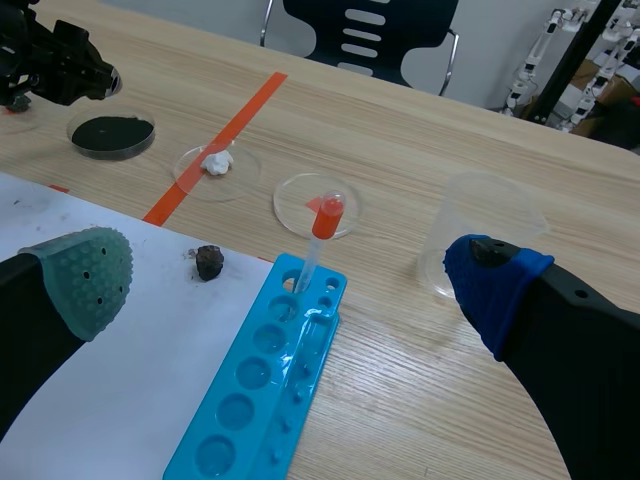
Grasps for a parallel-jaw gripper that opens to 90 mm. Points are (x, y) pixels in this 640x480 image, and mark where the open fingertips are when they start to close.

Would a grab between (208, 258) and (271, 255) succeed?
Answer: No

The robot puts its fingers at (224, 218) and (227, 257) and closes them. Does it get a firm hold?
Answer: No

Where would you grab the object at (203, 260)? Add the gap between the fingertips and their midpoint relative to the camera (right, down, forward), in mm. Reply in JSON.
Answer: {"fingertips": [[184, 270], [237, 261]], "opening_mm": 43, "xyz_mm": [-98, 23, 333]}

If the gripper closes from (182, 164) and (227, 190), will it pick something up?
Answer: No

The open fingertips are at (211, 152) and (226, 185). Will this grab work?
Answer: Yes

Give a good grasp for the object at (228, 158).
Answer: [[210, 149], [231, 186]]

